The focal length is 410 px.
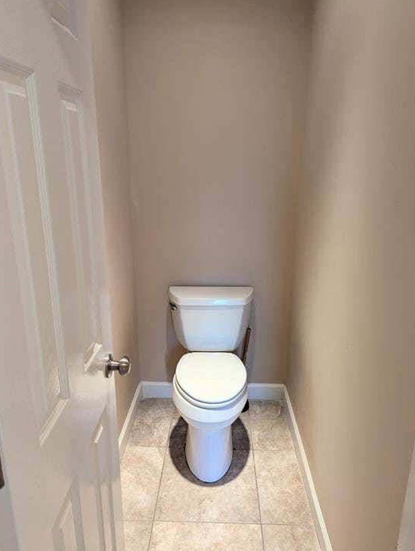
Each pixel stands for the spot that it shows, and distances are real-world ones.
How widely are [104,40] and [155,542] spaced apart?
2016 millimetres

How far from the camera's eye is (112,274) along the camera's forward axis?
6.01 ft

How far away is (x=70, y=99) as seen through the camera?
0.84 metres

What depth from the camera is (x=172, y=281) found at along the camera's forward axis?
7.53ft

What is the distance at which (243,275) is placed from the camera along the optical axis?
2.28m

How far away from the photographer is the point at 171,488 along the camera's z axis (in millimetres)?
1840

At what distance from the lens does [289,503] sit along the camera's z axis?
1758mm

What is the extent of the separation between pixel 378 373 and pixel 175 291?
51.0 inches

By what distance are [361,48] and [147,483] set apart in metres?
1.90

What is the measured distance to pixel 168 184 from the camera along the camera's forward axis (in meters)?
2.15

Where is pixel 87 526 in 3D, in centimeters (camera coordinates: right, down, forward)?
(-27, 57, 93)

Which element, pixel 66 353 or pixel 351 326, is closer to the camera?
pixel 66 353

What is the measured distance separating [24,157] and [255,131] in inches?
64.2

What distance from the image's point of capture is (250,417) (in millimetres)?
2337

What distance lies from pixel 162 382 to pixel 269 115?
1.63 meters

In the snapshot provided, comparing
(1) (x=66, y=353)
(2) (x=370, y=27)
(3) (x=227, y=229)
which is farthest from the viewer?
(3) (x=227, y=229)

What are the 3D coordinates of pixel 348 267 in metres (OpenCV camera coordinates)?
(0.45, -0.03, 1.29)

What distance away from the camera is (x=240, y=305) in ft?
6.95

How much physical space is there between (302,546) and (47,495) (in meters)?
1.27

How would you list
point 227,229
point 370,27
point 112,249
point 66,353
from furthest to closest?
1. point 227,229
2. point 112,249
3. point 370,27
4. point 66,353

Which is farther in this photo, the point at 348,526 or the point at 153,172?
the point at 153,172

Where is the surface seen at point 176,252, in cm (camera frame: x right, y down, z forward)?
(-17, -13, 225)

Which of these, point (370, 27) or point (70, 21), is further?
point (370, 27)
